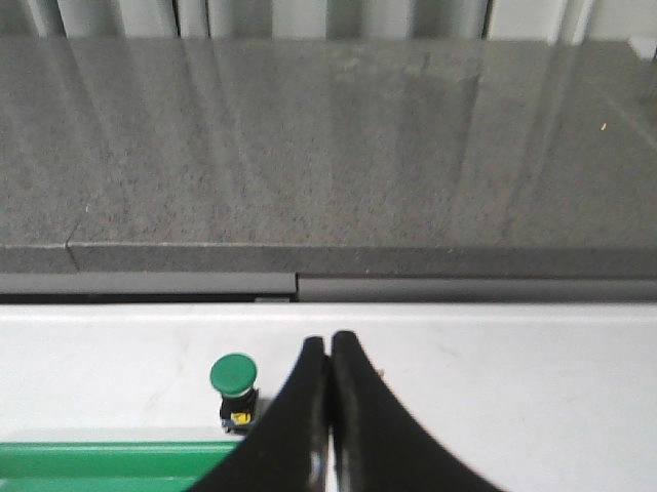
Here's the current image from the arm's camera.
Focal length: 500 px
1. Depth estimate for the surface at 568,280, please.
561 mm
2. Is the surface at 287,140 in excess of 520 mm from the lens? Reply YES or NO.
YES
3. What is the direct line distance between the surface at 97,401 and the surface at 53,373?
63 mm
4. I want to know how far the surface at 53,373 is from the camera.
510 mm
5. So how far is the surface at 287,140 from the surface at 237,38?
424 mm
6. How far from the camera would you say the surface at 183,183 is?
591 mm
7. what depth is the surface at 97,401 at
486 mm
